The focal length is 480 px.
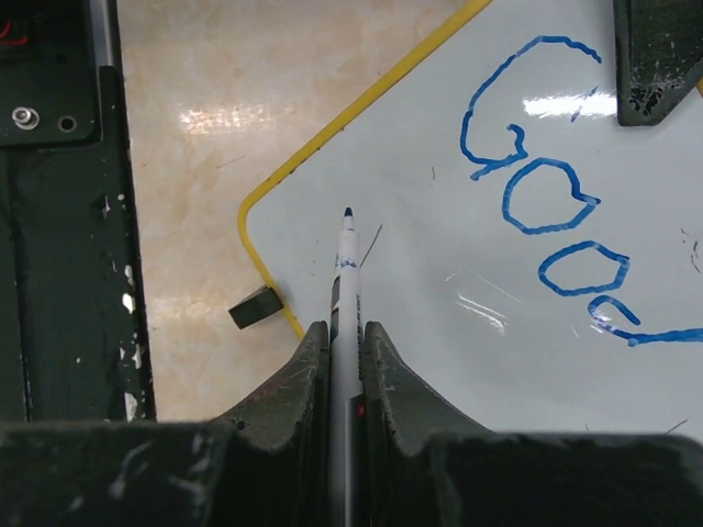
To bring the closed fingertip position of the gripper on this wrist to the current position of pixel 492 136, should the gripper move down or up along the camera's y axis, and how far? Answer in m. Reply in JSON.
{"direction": "up", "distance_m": 0.069}

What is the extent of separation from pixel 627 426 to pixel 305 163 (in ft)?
0.580

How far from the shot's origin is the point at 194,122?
29.9cm

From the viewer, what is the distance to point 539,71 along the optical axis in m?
0.161

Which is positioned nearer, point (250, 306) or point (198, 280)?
point (250, 306)

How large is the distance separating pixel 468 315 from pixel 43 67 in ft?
0.916

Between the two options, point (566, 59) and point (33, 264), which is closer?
point (566, 59)

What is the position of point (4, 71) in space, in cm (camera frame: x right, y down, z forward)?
(-19.9, -11.0, 27.6)

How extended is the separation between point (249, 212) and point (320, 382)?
0.577ft

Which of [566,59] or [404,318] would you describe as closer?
[566,59]

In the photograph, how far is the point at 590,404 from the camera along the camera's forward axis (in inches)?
7.38

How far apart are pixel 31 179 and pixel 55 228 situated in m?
0.032

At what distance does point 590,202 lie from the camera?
0.543ft

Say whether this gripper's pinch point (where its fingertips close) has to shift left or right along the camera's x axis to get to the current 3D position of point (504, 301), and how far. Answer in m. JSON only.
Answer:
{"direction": "right", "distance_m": 0.063}

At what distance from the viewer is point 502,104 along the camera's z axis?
6.74 inches

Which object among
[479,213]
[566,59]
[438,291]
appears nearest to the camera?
[566,59]

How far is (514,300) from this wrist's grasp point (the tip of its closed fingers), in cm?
7.9

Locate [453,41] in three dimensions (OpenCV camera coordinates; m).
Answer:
(0.037, -0.082, 0.173)

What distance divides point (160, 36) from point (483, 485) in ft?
1.114

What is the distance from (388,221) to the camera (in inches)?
8.34

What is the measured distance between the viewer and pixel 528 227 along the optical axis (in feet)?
0.589

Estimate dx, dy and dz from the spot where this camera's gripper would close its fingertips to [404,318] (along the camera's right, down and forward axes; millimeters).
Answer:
(25, 5, 75)

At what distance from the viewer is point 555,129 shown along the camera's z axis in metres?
0.164

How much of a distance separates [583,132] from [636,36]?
0.032m

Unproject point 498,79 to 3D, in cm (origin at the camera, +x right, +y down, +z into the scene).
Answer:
(5.3, -6.6, 16.9)

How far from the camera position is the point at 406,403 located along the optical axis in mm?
81

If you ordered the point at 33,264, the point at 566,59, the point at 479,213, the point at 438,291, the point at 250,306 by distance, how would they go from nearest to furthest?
the point at 566,59 → the point at 479,213 → the point at 438,291 → the point at 250,306 → the point at 33,264
